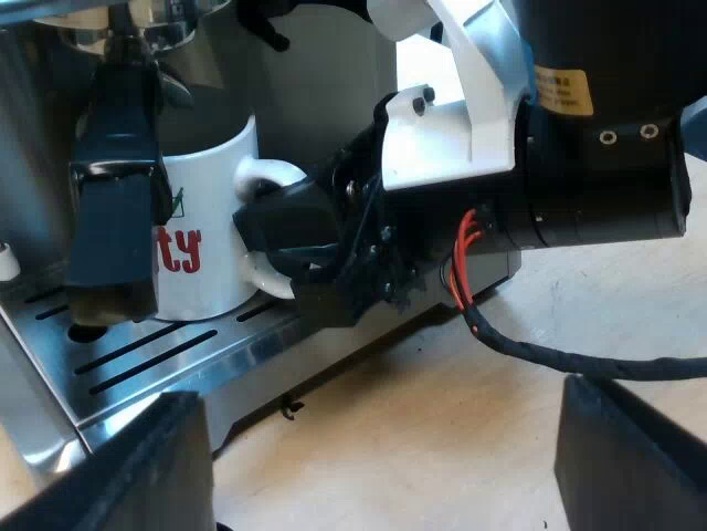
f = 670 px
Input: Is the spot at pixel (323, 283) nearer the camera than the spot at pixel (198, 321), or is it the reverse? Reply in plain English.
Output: The spot at pixel (323, 283).
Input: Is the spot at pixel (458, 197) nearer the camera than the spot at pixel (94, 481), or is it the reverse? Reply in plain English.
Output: The spot at pixel (94, 481).
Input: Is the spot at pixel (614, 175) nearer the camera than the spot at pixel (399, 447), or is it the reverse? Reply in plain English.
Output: The spot at pixel (614, 175).
